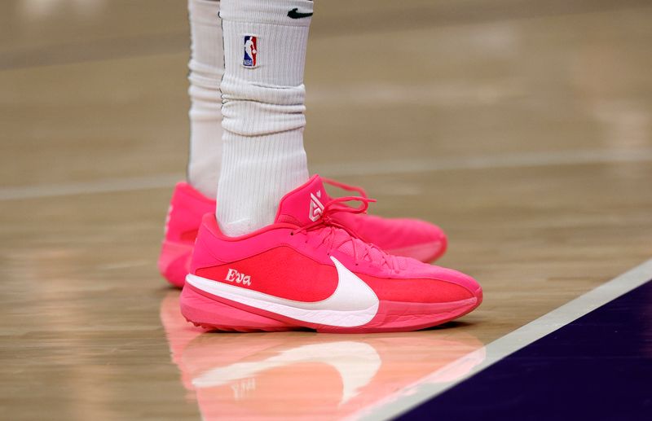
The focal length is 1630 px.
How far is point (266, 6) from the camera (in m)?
1.837
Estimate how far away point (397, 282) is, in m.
1.835
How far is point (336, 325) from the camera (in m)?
1.834
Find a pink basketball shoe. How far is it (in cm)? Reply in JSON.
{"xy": [314, 276], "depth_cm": 184.1}
